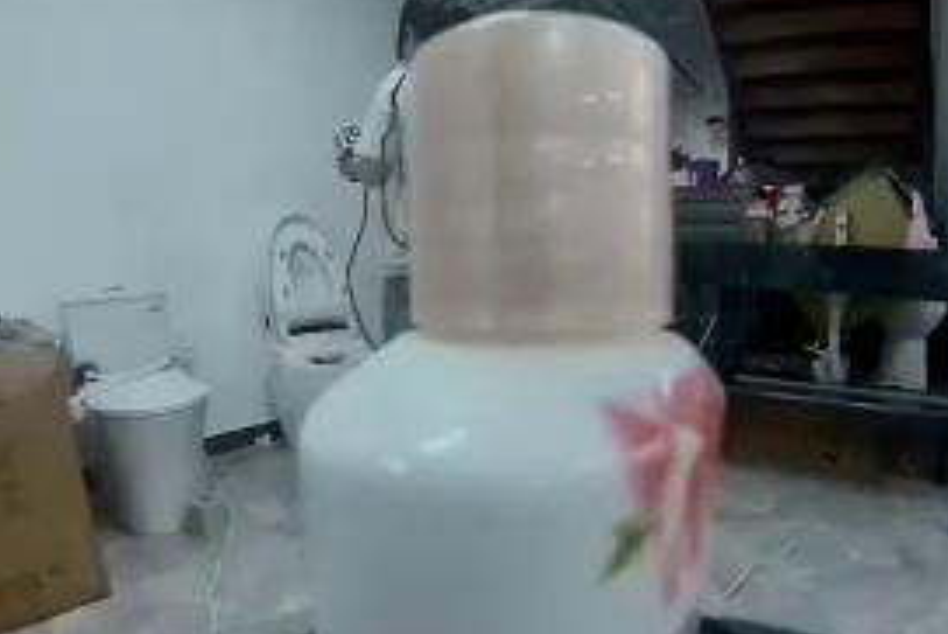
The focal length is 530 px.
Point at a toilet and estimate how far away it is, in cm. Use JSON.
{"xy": [320, 341], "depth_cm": 203.2}
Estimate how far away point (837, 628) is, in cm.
100.9
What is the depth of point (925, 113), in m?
2.644
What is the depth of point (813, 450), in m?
1.902
